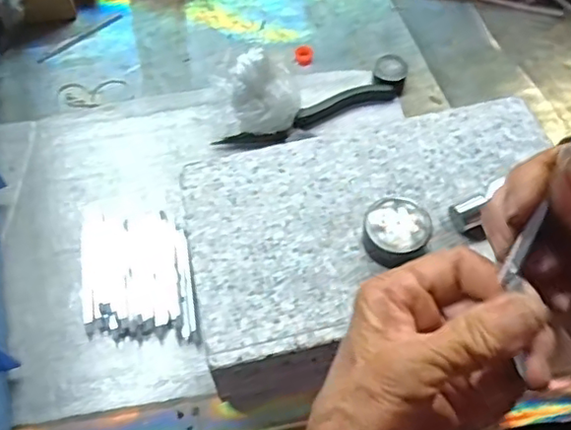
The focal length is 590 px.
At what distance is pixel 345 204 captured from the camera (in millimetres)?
369

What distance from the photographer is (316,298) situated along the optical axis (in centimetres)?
33.7

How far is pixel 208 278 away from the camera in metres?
0.347

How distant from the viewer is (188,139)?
49.6 cm

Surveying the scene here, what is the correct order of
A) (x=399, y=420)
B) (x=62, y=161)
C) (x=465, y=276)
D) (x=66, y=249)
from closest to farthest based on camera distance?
1. (x=399, y=420)
2. (x=465, y=276)
3. (x=66, y=249)
4. (x=62, y=161)

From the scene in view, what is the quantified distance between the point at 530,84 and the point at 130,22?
15.14 inches

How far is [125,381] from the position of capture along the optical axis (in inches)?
15.43

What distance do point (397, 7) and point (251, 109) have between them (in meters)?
0.217

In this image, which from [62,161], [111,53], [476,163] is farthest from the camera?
[111,53]

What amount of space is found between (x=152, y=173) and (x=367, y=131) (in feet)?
0.605

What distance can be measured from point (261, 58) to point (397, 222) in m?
0.195

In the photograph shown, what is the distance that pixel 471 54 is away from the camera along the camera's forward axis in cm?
54.4

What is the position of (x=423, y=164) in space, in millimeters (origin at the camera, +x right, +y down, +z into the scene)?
(91, -33, 383)

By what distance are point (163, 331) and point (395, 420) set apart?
0.782ft

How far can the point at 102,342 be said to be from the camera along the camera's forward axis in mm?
408

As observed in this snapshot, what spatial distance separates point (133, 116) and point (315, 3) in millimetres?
222

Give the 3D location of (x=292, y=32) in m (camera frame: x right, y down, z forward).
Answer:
(0.007, -0.177, 0.567)

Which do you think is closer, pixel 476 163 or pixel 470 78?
pixel 476 163

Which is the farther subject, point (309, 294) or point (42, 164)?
point (42, 164)

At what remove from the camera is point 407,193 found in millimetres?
371

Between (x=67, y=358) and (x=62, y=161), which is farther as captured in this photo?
(x=62, y=161)

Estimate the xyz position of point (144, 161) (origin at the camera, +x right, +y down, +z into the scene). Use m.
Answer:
(-0.118, -0.045, 0.487)

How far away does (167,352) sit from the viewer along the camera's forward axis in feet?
1.326
